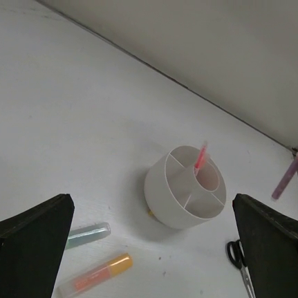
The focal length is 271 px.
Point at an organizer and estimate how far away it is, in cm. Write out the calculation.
Position in the image: (175, 204)
Edge pixels: (166, 154), (201, 223)
Size in the image = sqrt((201 - 166)^2 + (223 - 154)^2) = 77 px
True size ≈ 13.4 cm
Distance = focal length * true size / size in the image = 271 * 13.4 / 77 = 47.2 cm
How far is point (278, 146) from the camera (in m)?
0.964
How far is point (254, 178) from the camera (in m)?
0.780
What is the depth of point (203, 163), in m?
0.495
